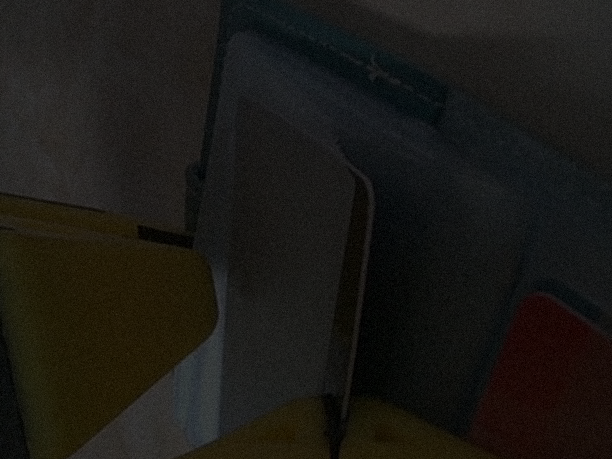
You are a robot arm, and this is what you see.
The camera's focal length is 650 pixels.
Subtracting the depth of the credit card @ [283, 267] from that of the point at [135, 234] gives 2.4 centimetres.
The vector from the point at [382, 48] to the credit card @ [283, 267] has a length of 4.3 centimetres.
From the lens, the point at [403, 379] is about 10.2 centimetres away.
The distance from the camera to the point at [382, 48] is 10.3 centimetres.
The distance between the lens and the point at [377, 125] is 10.0 centimetres.
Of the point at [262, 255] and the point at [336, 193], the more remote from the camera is the point at [262, 255].
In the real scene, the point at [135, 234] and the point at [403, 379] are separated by 7.1 centimetres, point to point.
